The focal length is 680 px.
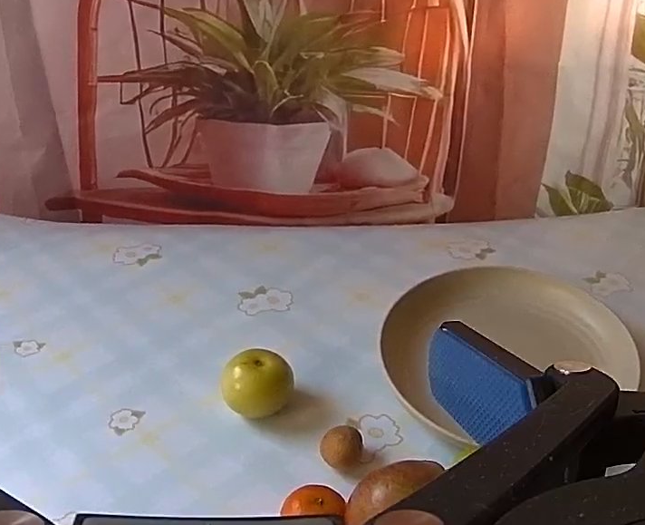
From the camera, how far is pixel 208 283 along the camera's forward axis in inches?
22.57

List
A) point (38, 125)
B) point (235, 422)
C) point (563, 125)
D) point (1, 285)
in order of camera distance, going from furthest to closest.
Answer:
1. point (563, 125)
2. point (38, 125)
3. point (1, 285)
4. point (235, 422)

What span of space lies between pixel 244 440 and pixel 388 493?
0.136 meters

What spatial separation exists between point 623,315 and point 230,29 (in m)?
0.454

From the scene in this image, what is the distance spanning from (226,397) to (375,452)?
103mm

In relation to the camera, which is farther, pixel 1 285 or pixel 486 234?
pixel 486 234

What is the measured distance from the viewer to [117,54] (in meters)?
0.643

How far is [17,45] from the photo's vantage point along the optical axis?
62.5 centimetres

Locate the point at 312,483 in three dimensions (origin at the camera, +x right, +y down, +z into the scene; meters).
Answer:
(-0.003, 0.137, 0.408)

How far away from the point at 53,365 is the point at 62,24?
354 mm

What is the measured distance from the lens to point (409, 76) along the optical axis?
2.217 ft

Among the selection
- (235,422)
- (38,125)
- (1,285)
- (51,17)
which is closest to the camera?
(235,422)

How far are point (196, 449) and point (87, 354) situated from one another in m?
0.128

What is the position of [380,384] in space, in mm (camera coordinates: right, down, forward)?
(43, 87, 481)

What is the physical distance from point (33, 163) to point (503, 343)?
52.9 centimetres

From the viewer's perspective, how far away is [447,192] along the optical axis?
2.507 ft

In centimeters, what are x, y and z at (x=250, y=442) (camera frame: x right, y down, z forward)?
(-4.4, 11.9, 43.5)

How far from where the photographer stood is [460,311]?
0.534 m

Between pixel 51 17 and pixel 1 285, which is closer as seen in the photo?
pixel 1 285

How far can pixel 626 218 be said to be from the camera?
67.1cm

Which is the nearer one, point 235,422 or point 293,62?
point 235,422

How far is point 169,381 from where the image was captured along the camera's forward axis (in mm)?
476

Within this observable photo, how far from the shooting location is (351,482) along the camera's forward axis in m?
0.411
